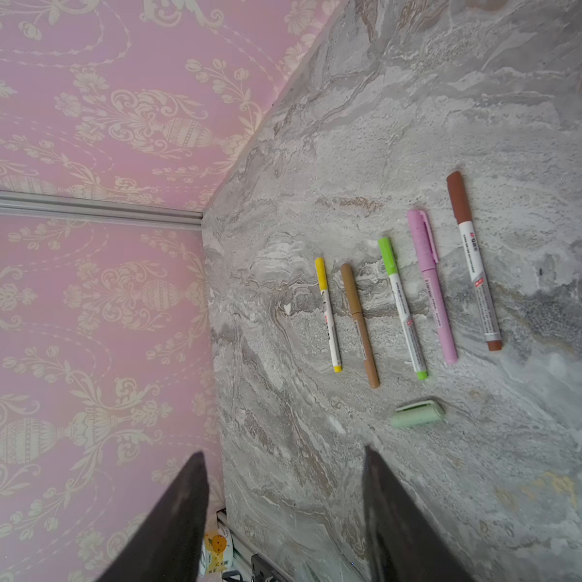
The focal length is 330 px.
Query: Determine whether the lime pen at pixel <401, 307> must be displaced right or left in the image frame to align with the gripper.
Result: Left
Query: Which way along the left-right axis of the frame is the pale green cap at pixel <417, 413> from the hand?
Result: Right
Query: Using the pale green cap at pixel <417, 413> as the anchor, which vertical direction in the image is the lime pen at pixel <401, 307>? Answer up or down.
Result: Up
